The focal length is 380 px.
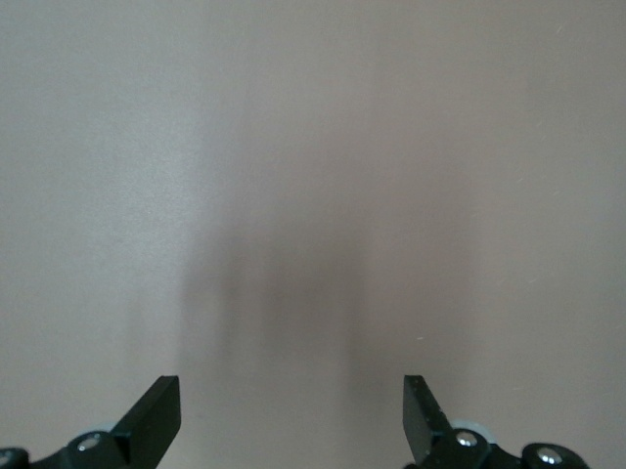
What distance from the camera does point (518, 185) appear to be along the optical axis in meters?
0.342

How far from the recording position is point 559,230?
354 mm

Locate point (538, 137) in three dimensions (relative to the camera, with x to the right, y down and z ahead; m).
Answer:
(0.204, -0.093, 0.345)

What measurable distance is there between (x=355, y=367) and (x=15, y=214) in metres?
0.268

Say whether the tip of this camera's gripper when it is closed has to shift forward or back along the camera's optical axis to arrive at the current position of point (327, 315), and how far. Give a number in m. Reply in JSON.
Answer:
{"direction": "forward", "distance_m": 0.138}

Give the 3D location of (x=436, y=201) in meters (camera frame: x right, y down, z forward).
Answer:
(0.103, -0.031, 0.322)

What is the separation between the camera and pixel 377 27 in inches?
11.92

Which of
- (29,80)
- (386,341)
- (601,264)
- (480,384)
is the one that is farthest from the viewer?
(601,264)

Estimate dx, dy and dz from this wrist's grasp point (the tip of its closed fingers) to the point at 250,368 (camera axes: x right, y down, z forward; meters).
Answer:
(-0.039, 0.037, 0.125)

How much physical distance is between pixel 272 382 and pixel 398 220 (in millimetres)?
164

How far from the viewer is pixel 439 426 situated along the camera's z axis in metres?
0.114

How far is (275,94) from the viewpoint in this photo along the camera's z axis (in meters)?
0.285

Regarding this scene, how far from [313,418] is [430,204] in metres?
0.200

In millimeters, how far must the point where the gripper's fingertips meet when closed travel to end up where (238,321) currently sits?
130

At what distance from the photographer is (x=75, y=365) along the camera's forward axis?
259 mm

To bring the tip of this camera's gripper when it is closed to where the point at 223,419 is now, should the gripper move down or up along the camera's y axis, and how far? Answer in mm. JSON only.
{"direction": "down", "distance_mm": 75}

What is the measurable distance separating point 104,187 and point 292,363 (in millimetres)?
189

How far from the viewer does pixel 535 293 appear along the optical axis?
35.0cm

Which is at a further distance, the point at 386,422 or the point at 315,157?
the point at 386,422

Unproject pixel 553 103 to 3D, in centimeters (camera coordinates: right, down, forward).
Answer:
(21.9, -12.6, 34.7)

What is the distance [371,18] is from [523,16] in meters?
0.148

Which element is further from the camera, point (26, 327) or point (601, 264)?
point (601, 264)

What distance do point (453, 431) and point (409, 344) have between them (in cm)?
21.7

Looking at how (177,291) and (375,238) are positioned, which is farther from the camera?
(375,238)

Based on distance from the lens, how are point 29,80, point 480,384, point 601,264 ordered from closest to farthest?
point 29,80 → point 480,384 → point 601,264

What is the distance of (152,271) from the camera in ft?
0.883

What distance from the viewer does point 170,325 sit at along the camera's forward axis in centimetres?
27.4
